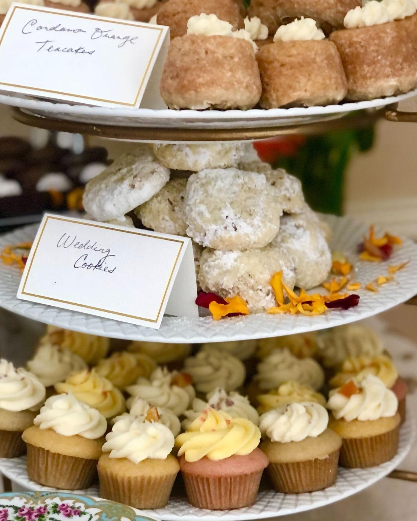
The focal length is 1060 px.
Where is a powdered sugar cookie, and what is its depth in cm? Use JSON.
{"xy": [232, 209], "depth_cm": 58.2}
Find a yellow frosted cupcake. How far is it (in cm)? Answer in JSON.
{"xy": [221, 460], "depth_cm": 58.3}
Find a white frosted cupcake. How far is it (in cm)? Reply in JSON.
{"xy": [138, 463], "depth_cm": 58.0}
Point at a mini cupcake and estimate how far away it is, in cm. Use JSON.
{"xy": [210, 67], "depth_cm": 53.4}
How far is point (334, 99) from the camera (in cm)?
56.3
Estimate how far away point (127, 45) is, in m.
0.549
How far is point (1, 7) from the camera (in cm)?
60.0
